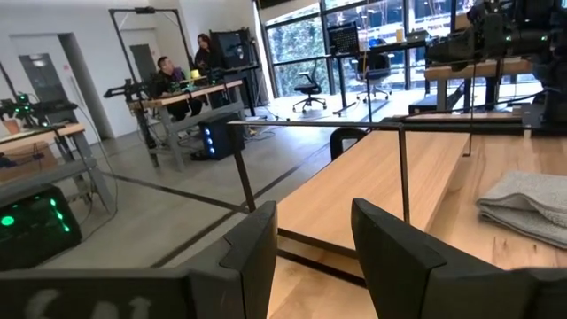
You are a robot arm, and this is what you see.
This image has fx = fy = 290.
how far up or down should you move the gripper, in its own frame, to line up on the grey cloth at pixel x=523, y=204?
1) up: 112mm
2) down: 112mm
2
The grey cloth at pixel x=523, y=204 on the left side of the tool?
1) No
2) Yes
1
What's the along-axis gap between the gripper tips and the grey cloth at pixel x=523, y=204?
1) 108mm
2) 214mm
2
